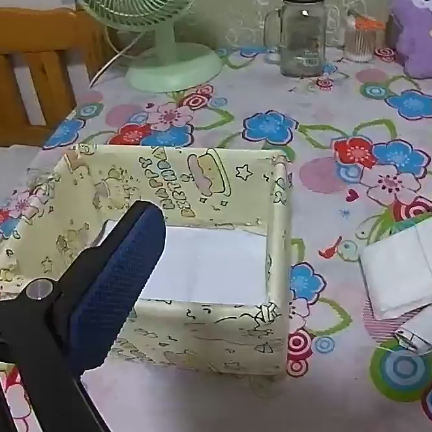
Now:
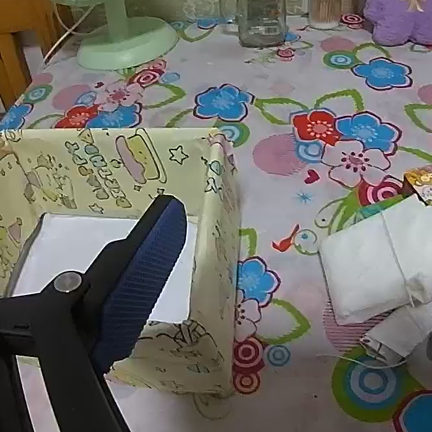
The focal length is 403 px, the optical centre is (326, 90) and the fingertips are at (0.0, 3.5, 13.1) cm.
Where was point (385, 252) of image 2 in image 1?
[417, 259]
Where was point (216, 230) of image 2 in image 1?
[284, 234]
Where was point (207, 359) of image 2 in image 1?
[276, 339]
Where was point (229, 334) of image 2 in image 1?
[285, 325]
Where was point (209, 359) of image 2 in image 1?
[277, 340]
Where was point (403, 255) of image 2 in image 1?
out of view
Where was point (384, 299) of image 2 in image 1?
[416, 297]
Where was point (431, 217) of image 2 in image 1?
out of view
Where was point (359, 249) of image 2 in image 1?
[395, 257]
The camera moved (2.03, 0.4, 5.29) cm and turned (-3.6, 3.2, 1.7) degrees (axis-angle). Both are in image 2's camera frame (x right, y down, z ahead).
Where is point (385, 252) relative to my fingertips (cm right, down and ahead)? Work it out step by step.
Same point in image 1: (417, 259)
Lens distortion: too large to triangulate
Depth by eye ≈ 25.3 cm
Right of the camera ≈ 4.0 cm
Down from the camera ≈ 10.9 cm
From the fingertips = (right, down, depth) - fingertips = (4.0, 10.9, 25.3) - (0.0, 3.5, 13.1) = (4.0, 7.4, 12.2) cm
Between the fingers? no
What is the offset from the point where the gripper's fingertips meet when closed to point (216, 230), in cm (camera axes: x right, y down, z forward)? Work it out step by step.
Same point in image 1: (284, 234)
Lens distortion: too large to triangulate
Depth by eye ≈ 20.2 cm
Right of the camera ≈ -5.9 cm
Down from the camera ≈ 7.5 cm
From the fingertips = (right, down, depth) - fingertips = (-5.9, 7.5, 20.2) - (0.0, 3.5, 13.1) = (-5.9, 4.0, 7.1) cm
Between the fingers? no
